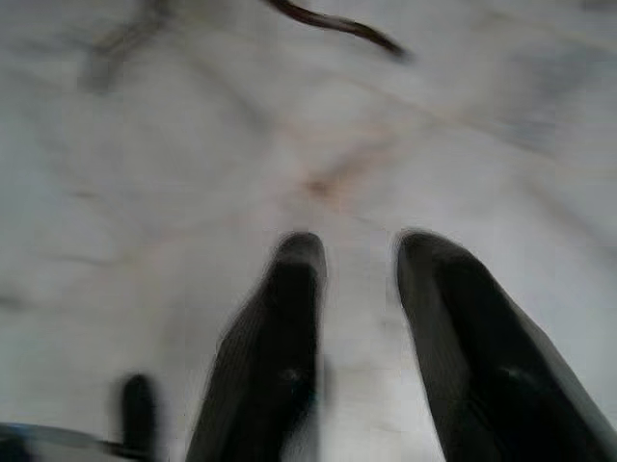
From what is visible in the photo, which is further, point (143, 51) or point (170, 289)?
point (143, 51)

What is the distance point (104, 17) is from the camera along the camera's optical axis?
0.890 m

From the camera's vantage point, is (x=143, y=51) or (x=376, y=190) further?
(x=143, y=51)

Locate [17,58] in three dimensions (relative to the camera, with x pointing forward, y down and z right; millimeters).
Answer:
(884, -394, -665)

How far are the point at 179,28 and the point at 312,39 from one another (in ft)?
0.993

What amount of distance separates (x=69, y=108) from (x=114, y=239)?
317 mm

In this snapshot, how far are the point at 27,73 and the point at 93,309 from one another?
1.843 feet

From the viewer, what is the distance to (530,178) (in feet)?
2.529

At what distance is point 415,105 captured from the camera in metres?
0.786

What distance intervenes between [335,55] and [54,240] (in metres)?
0.698

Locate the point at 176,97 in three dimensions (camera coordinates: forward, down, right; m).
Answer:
(0.826, -0.283, -0.282)

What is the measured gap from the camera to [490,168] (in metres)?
0.769

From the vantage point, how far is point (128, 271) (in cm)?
77.1

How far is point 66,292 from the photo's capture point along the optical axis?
78.1 centimetres

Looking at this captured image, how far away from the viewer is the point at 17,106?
0.855 metres

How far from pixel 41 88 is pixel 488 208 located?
0.990 metres

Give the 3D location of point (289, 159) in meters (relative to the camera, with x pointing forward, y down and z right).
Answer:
(0.777, -0.141, -0.039)

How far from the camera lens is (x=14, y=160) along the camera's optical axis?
2.727ft

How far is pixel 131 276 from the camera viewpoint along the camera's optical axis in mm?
769

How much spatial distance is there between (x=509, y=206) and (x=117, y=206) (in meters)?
0.789
